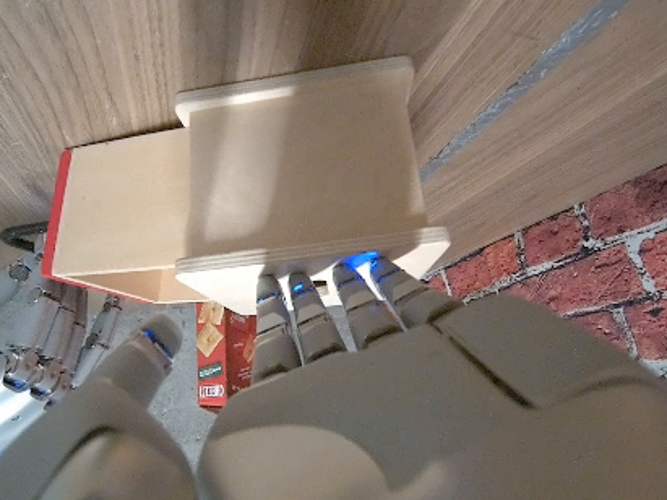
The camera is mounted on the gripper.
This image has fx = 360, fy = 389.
What's the depth to the spot at pixel (310, 145) in centimeters?
20.3

For this image, is the spot at pixel (385, 229) less than 40 centimeters away from the camera?
yes

distance camera the spot at pixel (393, 65)
Report lengths in centimeters.
21.5

